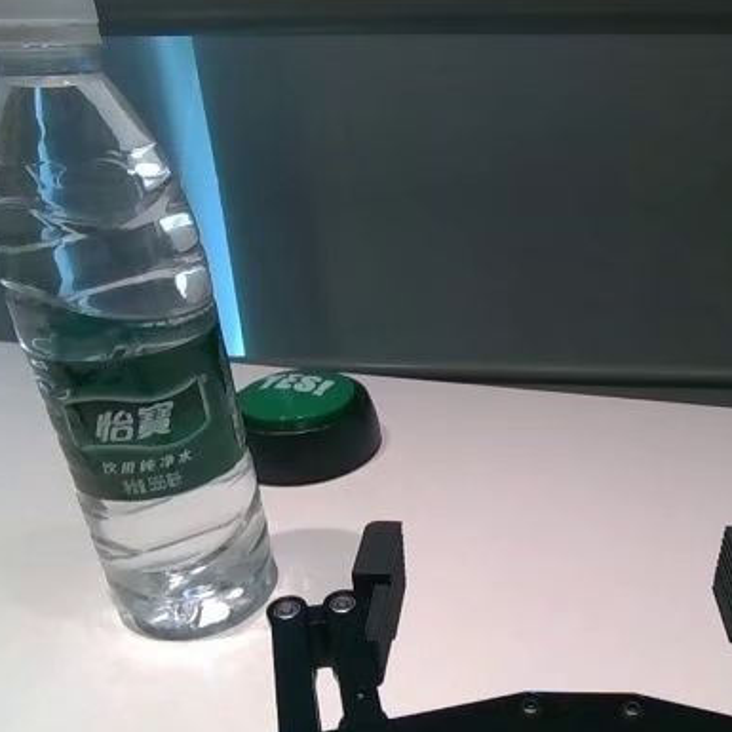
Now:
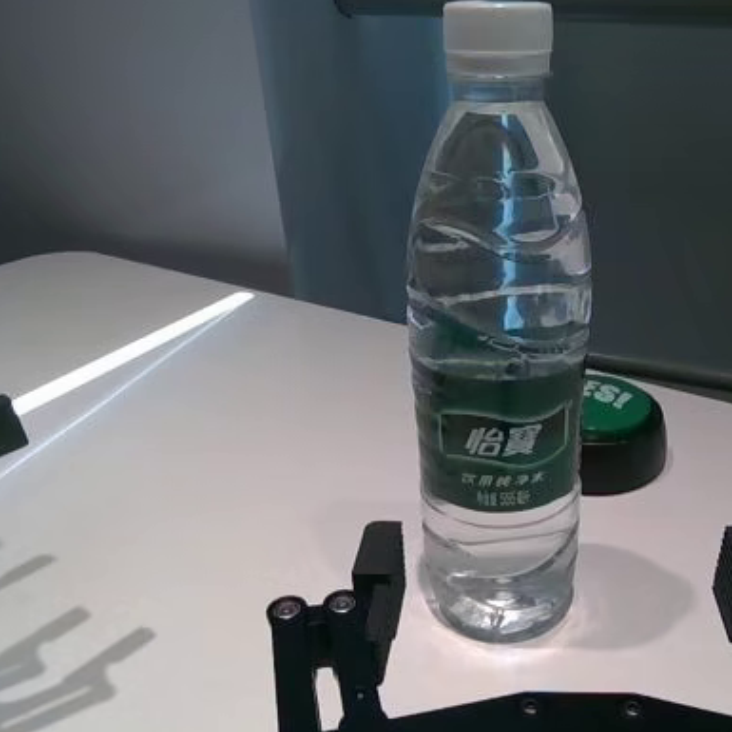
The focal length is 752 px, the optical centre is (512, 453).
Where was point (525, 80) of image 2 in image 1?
[74, 49]
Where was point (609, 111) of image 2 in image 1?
[335, 128]
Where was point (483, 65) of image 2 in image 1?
[21, 37]
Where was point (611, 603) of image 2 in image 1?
[315, 581]
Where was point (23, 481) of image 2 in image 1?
out of view
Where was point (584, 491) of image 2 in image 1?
[296, 482]
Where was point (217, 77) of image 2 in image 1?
out of view
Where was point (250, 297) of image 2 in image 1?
out of view
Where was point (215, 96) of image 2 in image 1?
out of view
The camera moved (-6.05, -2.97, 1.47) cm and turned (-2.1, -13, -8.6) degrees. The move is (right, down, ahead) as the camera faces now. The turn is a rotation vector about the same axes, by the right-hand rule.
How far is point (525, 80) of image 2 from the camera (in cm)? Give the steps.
Same point in image 1: (74, 49)
Lens distortion: small
With the camera's turn undone = (74, 49) rotated by (2.1, 13, 8.6) degrees = (332, 6)
Disparity in x = 332 - 525 = -193 px
Pixels from centre = 332 - 512 = -180 px
Depth = (focal length · move right - pixels from centre · move ahead) / disparity = (752 · (-6.05) - (-180) · 1.47) / (-193) = (-4549.6 - (-264.6)) / (-193) = -4285 / (-193) = 22.2 cm
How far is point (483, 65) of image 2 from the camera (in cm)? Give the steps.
Same point in image 1: (21, 37)
Lens distortion: small
With the camera's turn undone = (21, 37) rotated by (2.1, 13, 8.6) degrees = (289, -7)
Disparity in x = 289 - 483 = -194 px
Pixels from centre = 289 - 512 = -223 px
Depth = (focal length · move right - pixels from centre · move ahead) / disparity = (752 · (-6.05) - (-223) · 1.47) / (-194) = (-4549.6 - (-327.81)) / (-194) = -4221.79 / (-194) = 21.8 cm
